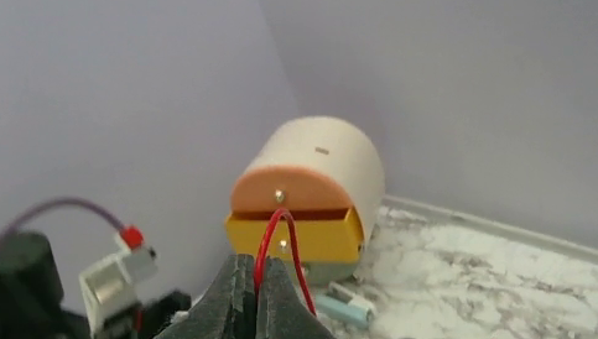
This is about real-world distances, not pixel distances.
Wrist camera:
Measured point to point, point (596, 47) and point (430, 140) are 32.8 centimetres apart.
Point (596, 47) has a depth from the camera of 68.2 centimetres.
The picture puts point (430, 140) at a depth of 96.3 centimetres.
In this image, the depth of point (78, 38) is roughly 83.4 centimetres.
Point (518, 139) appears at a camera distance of 83.8 centimetres.
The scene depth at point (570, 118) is 75.8 centimetres.
